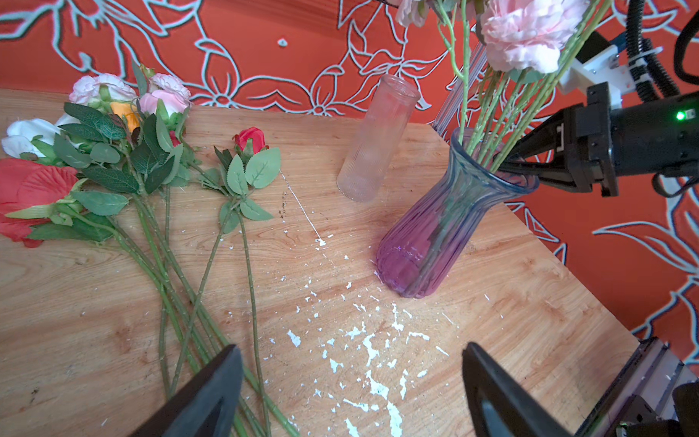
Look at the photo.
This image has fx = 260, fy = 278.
Operator: I'd like the distance from the camera to the surface at 250,102.
Robot: 59.3 cm
Operator: How far is the surface at 393,214 from where the picture was taken?
Robot: 50.7 cm
Operator: Tell me the distance from the camera to the surface at 182,396.
Robot: 7.0 cm
Operator: In this picture, how far from the camera is the surface at 357,166?
Robot: 45.8 cm
Operator: How far back from the lens is the surface at 551,121?
Robot: 25.4 cm
